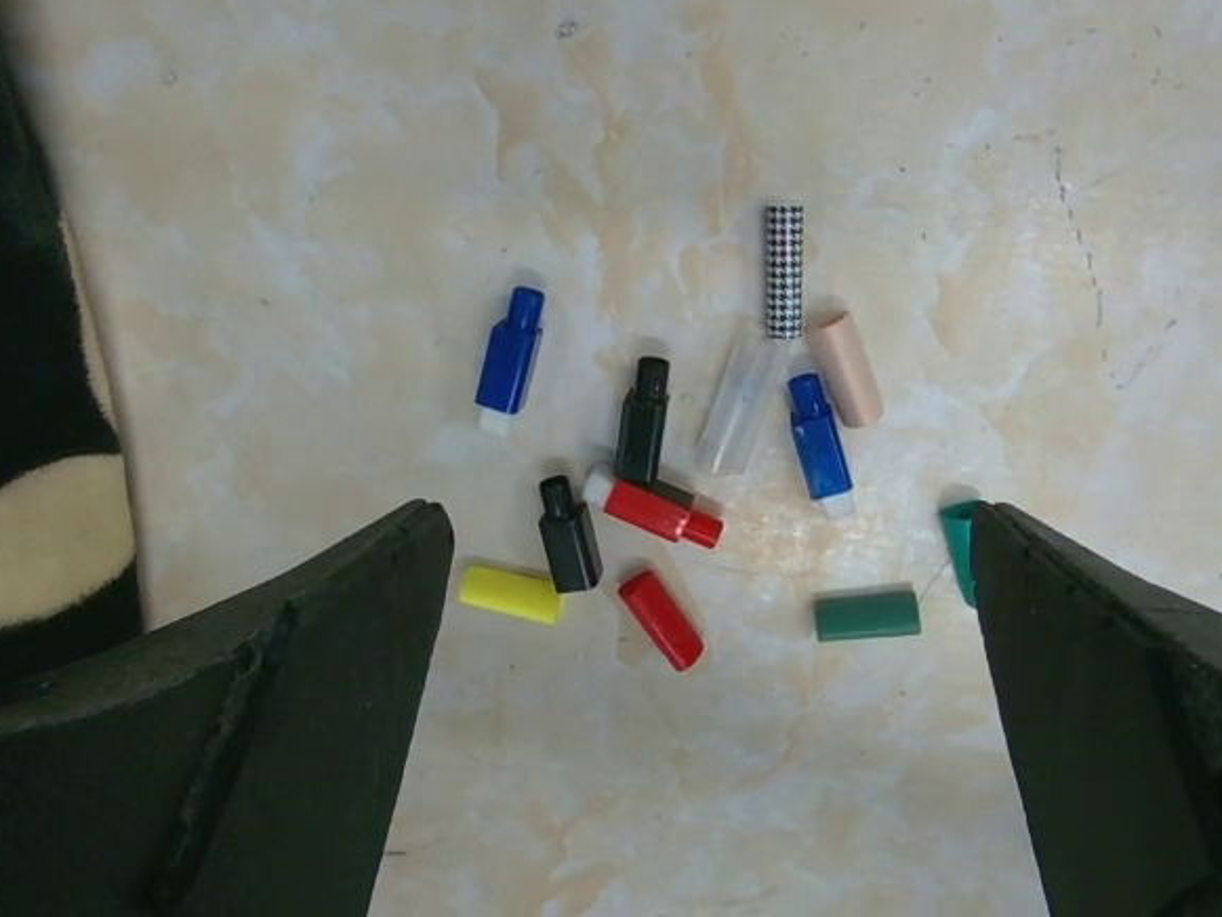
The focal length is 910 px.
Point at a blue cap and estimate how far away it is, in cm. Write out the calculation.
Pixel: (510, 360)
Endpoints: (496, 412), (527, 289)
Apparent span = sqrt((527 - 496)**2 + (412 - 289)**2) = 127 px
Actual span ~ 3.4 cm
Distance from the camera = focal length * actual span / apparent span = 910 * 3.4 / 127 = 24.4 cm
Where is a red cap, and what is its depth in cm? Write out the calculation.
Pixel: (650, 602)
Endpoints: (632, 576), (694, 664)
Apparent span = sqrt((694 - 632)**2 + (664 - 576)**2) = 108 px
Actual span ~ 3.3 cm
Distance from the camera = focal length * actual span / apparent span = 910 * 3.3 / 108 = 27.8 cm
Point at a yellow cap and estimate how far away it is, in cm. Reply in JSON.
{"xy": [510, 592], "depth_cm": 27.2}
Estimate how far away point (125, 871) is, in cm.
6.7
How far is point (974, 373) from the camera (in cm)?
25.1
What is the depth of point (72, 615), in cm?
25.5
